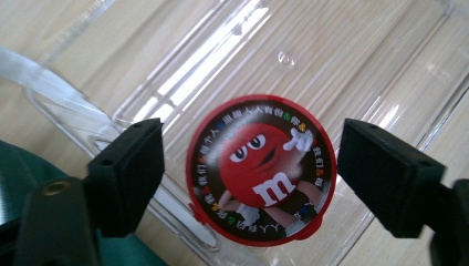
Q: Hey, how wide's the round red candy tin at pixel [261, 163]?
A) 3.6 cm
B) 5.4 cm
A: B) 5.4 cm
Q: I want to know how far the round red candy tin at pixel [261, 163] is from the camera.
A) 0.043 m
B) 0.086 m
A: B) 0.086 m
